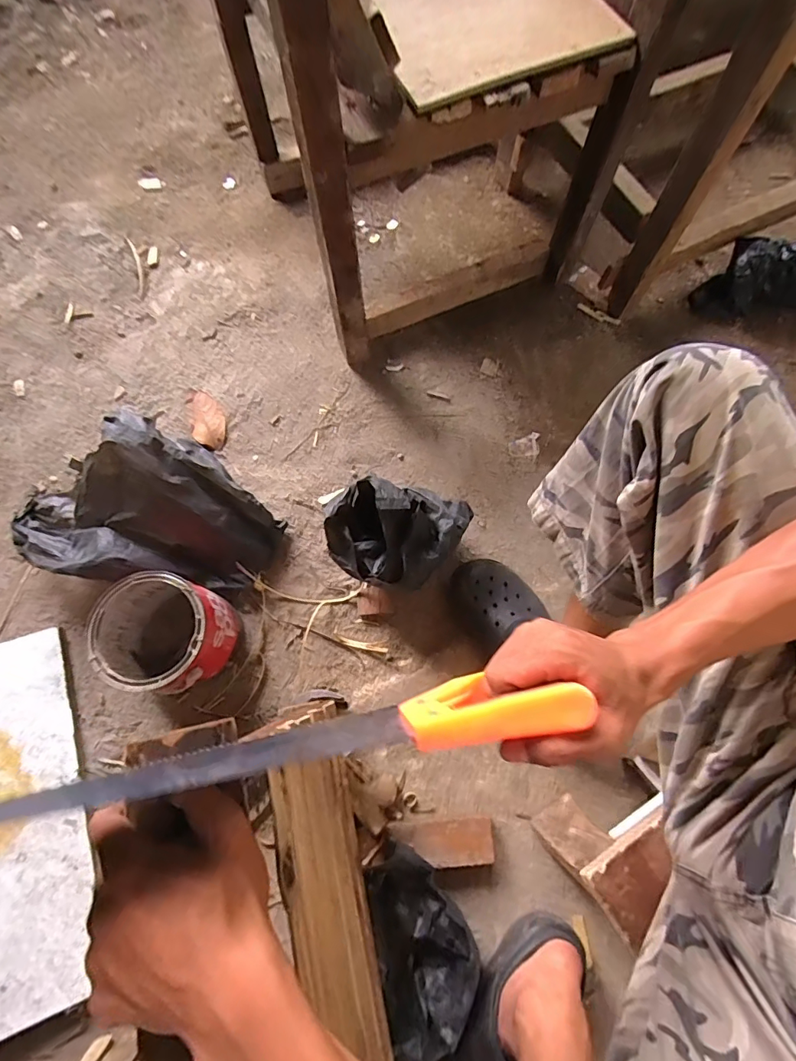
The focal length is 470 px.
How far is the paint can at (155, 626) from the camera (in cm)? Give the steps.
Endpoints: (87, 631), (241, 631)
Actual span ≈ 22.6 cm
Span in pixels = 241 − 87 = 154 px
Distance = focal length × actual span / span in pixels = 470 × 22.6 / 154 = 69.0 cm
